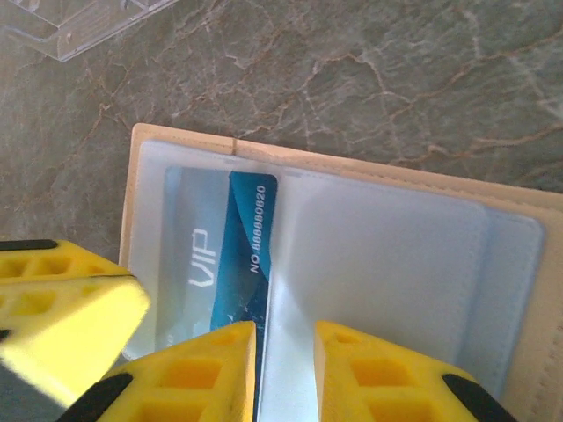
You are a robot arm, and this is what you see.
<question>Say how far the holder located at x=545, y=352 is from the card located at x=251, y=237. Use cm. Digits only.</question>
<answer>7.9</answer>
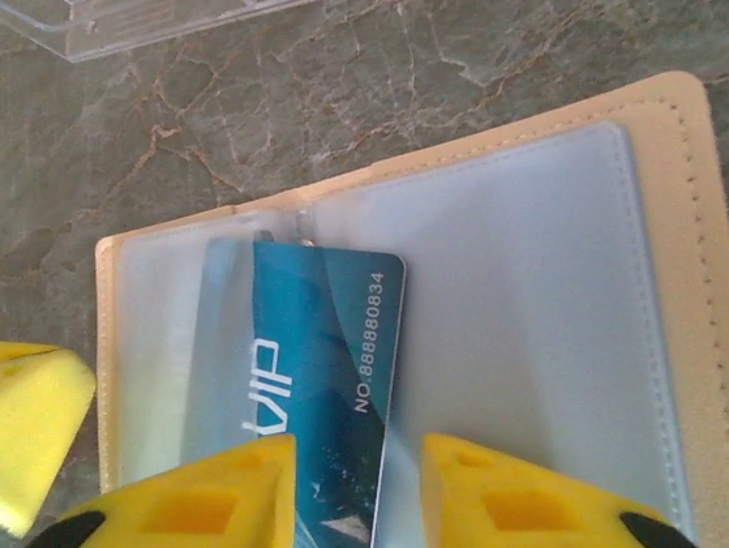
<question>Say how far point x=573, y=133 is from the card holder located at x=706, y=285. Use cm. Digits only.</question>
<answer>3.1</answer>
